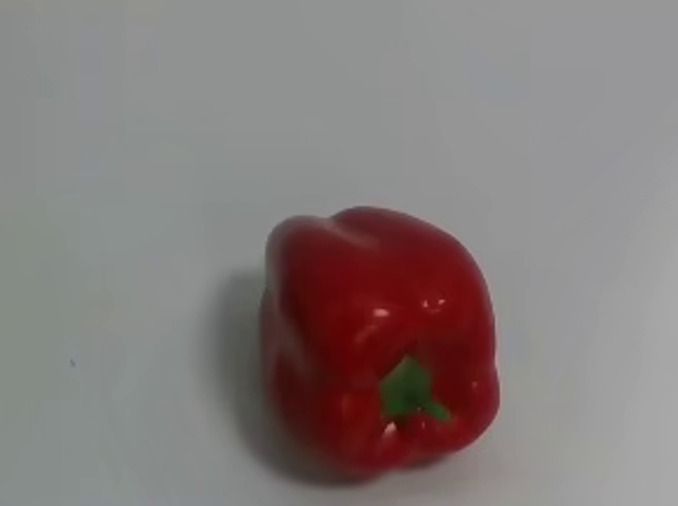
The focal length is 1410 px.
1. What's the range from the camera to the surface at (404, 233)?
46.1 cm
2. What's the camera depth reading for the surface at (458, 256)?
45.2 cm
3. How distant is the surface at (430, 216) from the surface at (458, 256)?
10.1 cm
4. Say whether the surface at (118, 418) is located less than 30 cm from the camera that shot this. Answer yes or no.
No
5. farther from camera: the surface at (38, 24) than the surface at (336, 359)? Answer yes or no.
Yes
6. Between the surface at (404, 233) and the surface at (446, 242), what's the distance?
1.4 cm
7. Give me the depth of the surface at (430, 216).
55.1 cm
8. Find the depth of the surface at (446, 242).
45.7 cm
